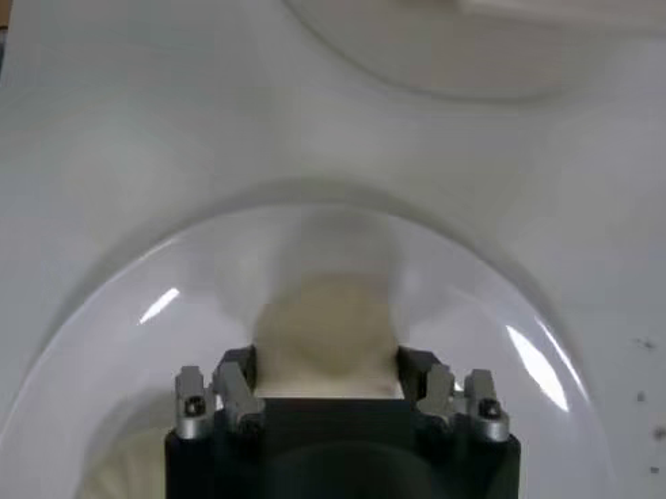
1. What is the distance between the surface at (383, 365) and the surface at (563, 464), measured point to point?
(1) 0.122 metres
(2) 0.083 metres
(1) 0.122 metres
2. What's the as-the-crow-flies distance from the surface at (413, 229) to the surface at (437, 42)?
(1) 0.235 metres
(2) 0.043 metres
(3) 0.076 metres
(4) 0.134 metres
(4) 0.134 metres
3. As seen in the photo, which lies farther from the camera: the surface at (327, 25) or the surface at (383, 365)?
(1) the surface at (383, 365)
(2) the surface at (327, 25)
(2) the surface at (327, 25)
